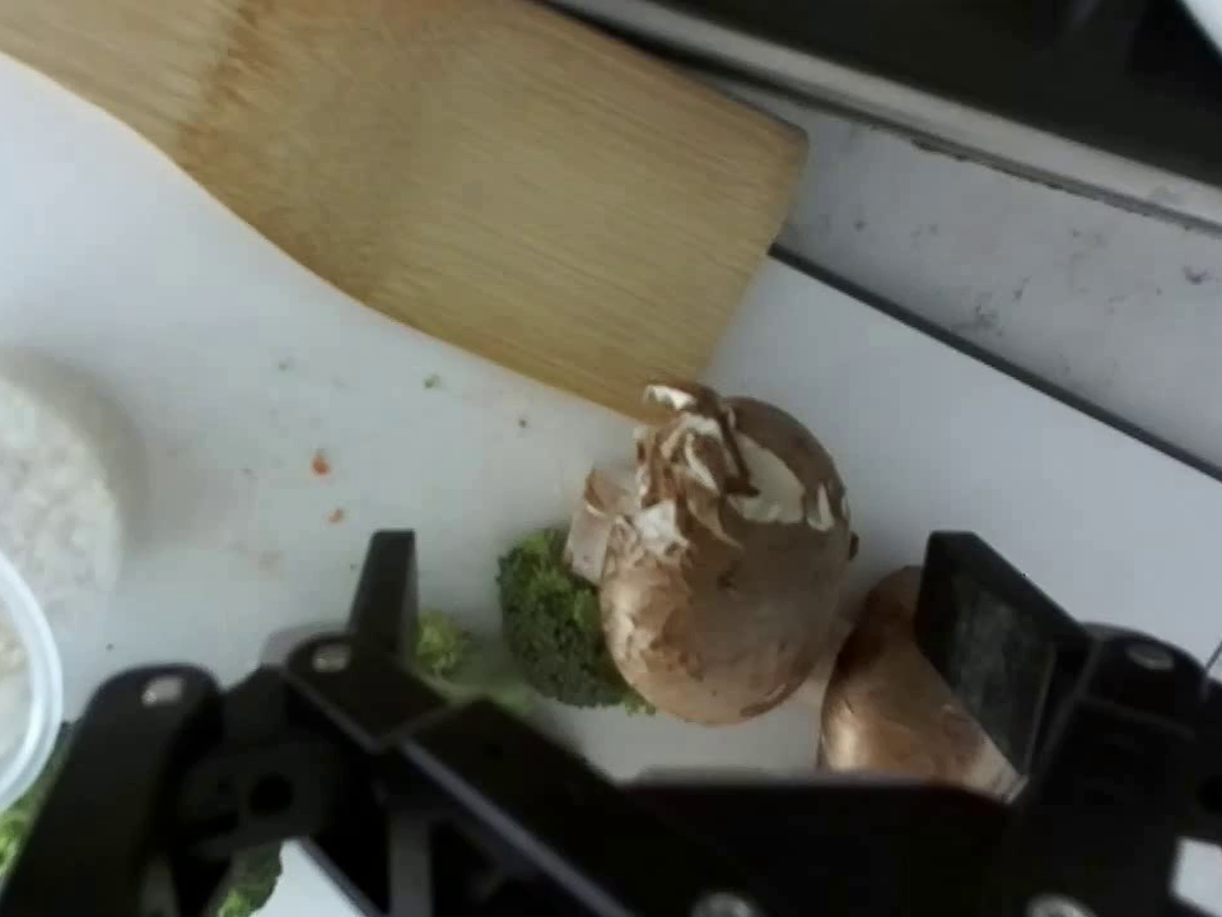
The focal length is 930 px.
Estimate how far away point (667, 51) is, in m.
0.161
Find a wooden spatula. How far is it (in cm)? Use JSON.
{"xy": [502, 176], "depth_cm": 15.9}
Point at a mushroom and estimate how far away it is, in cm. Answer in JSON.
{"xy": [717, 539], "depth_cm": 14.5}
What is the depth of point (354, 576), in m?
0.199
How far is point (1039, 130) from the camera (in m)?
0.133
